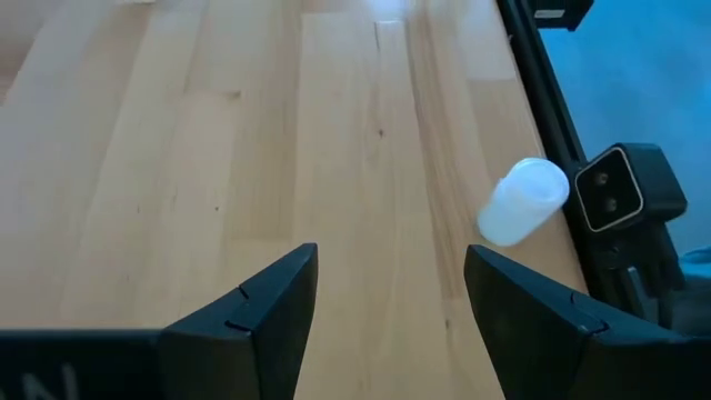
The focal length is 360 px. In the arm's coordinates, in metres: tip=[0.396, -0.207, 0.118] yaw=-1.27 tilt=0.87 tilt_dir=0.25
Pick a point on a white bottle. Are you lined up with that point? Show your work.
White bottle: at (529, 195)
Spot straight below the gripper: (366, 336)
Error right in the image ≈ 0.084 m
Error up in the image ≈ 0.061 m
Image right, in the arm's axes = (cos(yaw), sin(yaw)) = (cos(-1.27), sin(-1.27)) = (0.296, -0.955)
Image up, in the arm's axes = (-sin(yaw), cos(yaw)) = (0.955, 0.296)
Move = error right × image right + error up × image up = 0.084 × (0.296, -0.955) + 0.061 × (0.955, 0.296) = (0.083, -0.062) m
Target = tip + move = (0.396, -0.207) + (0.083, -0.062) = (0.479, -0.269) m
Length of the move = √(0.083² + (-0.062)²) = 0.104 m
Lined up (within 0.02 m)? 0.104 ≥ 0.02, so no
